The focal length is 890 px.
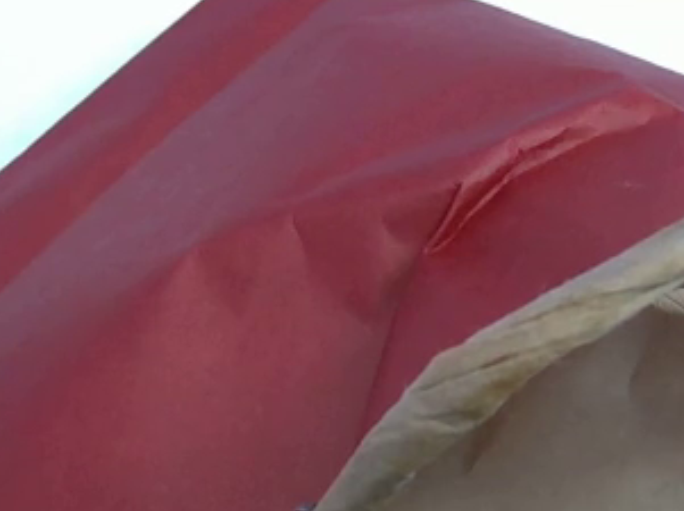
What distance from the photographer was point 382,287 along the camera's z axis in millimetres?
316

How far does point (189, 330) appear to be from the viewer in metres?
0.318

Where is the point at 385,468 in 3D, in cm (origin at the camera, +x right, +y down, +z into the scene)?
(0.6, 2.7, 11.2)

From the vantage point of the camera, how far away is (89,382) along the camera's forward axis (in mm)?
312

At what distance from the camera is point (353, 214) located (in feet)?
1.069

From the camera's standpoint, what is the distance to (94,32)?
46.4cm

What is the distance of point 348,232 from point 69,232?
0.422 ft

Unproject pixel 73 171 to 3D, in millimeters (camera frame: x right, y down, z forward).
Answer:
(-118, -36, 408)

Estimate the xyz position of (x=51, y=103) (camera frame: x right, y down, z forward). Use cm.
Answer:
(-13.8, -7.1, 44.4)

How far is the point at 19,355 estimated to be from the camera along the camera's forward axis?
331mm

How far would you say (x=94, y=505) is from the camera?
29.6cm

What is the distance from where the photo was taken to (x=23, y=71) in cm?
44.9

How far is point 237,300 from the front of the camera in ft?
1.059
